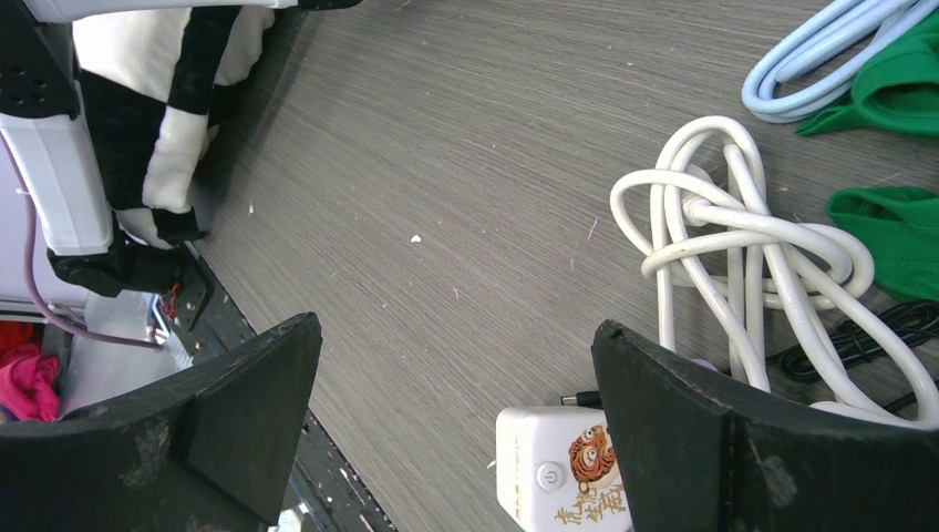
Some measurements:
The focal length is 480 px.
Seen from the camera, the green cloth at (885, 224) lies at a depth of 8.1 inches.
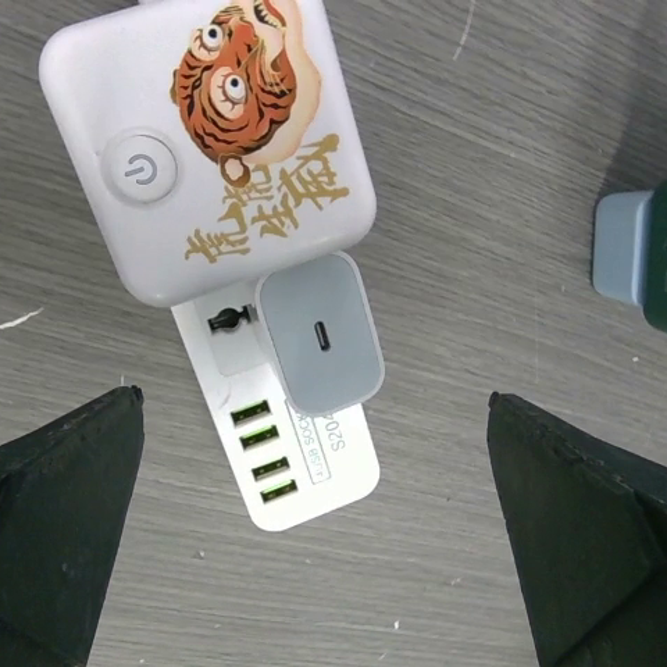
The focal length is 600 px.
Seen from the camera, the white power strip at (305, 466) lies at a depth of 8.1 inches.
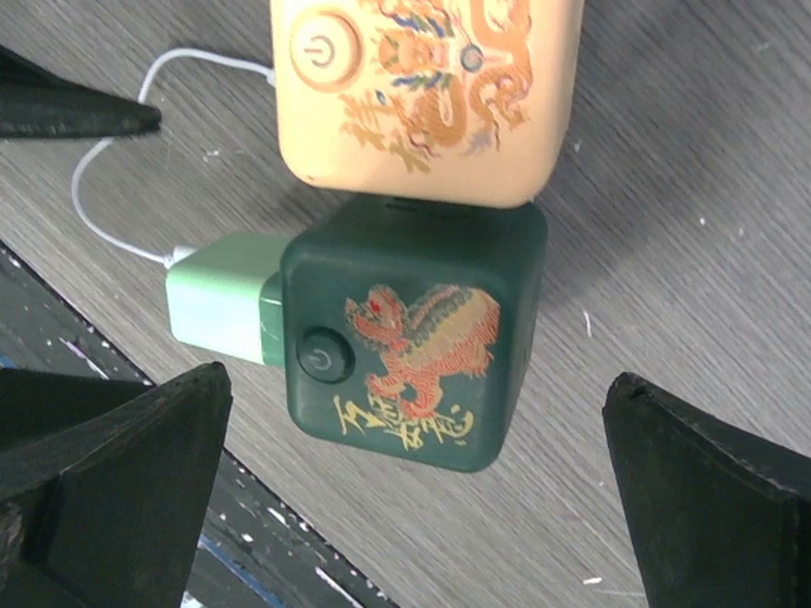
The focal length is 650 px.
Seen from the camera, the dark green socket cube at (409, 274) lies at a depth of 5.5 inches.
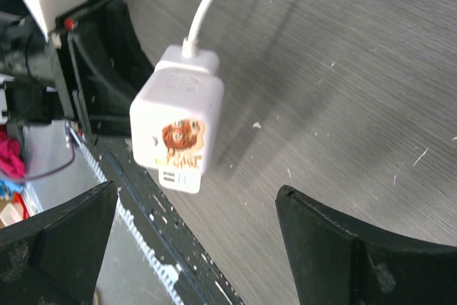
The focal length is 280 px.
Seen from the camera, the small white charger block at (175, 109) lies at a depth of 6.8 inches.
